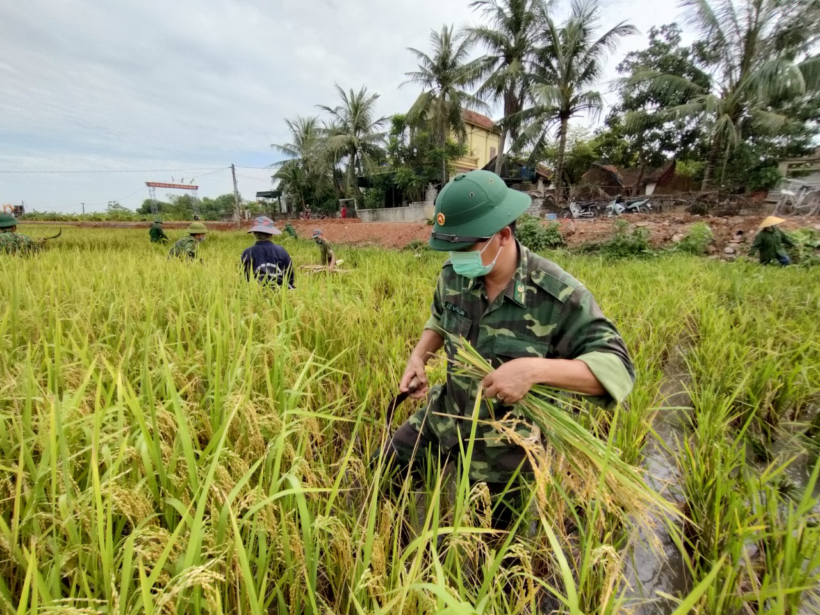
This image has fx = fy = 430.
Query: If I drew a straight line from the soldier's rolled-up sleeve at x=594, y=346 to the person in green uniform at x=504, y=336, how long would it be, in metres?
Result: ~0.266m.
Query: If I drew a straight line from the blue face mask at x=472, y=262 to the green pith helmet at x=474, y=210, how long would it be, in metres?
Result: ~0.155m.
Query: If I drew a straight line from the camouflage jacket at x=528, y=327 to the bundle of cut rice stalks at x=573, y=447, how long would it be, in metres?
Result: ~0.353m.
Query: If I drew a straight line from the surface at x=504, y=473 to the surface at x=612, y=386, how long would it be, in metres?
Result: ~0.531m.
